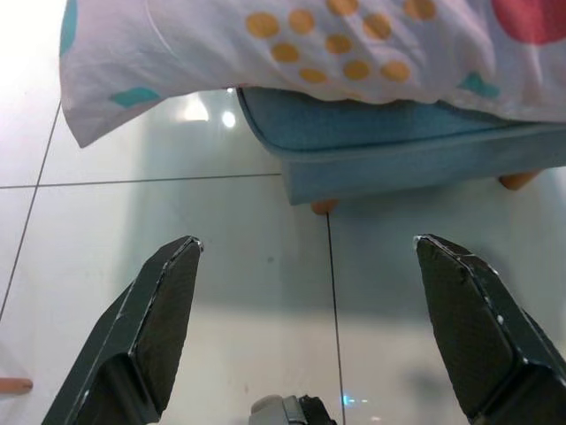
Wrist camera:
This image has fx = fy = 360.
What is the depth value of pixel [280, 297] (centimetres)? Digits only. 59.2
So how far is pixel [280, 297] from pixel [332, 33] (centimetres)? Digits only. 45.1
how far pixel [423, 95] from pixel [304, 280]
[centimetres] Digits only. 39.7
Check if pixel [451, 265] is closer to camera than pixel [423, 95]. Yes.
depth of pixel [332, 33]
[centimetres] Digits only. 21.6
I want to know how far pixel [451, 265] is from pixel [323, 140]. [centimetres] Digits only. 24.8
